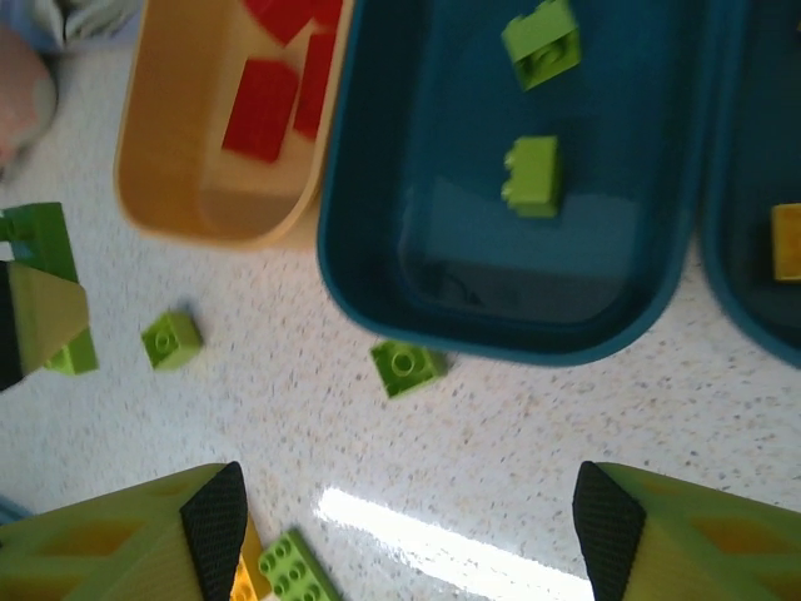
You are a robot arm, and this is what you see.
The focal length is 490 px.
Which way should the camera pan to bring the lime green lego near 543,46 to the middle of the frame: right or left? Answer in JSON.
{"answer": "right"}
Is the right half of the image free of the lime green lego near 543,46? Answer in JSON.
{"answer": "no"}
